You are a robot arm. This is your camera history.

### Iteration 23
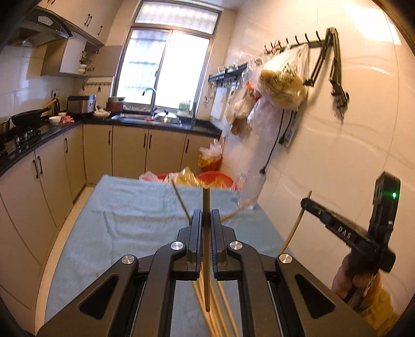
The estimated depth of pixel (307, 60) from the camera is 51 cm.
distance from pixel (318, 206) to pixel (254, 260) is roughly 19 cm
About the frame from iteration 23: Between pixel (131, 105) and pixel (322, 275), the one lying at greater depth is pixel (131, 105).
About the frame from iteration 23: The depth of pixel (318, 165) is 53 cm.

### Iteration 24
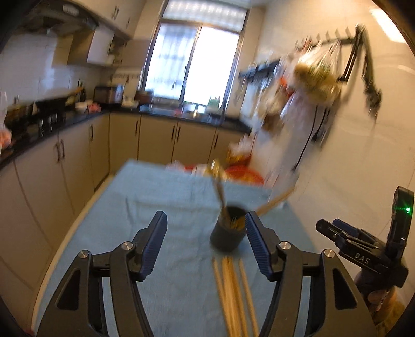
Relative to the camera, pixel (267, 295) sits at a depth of 26 cm.
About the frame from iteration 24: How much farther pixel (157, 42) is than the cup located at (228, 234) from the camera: 122 cm.

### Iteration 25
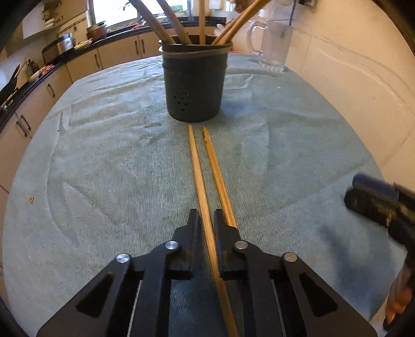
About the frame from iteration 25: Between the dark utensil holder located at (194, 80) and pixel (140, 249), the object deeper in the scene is the dark utensil holder located at (194, 80).
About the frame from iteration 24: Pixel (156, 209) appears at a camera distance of 43 cm.
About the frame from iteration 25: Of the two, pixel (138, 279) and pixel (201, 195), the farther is pixel (201, 195).
